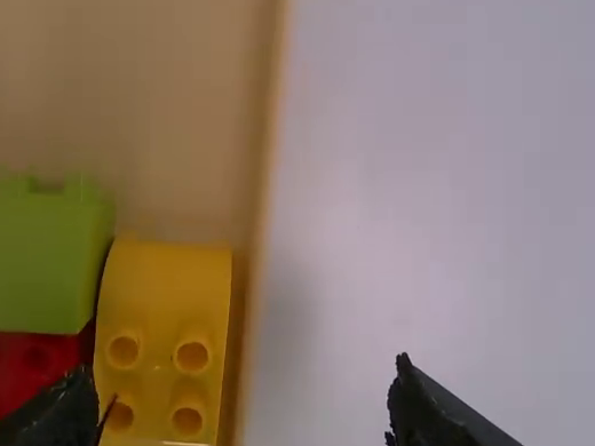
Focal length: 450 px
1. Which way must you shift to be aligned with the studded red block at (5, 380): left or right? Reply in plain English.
Aligning the TCP with the studded red block at (5, 380) requires a shift to the left.
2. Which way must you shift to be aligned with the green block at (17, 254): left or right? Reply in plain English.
Aligning the TCP with the green block at (17, 254) requires a shift to the left.
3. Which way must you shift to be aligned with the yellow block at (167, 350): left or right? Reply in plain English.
Aligning the TCP with the yellow block at (167, 350) requires a shift to the left.
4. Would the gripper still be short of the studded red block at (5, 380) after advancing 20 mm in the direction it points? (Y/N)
N.
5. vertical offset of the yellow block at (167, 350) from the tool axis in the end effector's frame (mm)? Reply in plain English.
The TCP, moving up or down in the tool frame to center on the yellow block at (167, 350), needs to go 1 mm up.
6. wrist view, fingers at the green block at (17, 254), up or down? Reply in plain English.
In the gripper's camera frame, the direction toward the green block at (17, 254) is up.
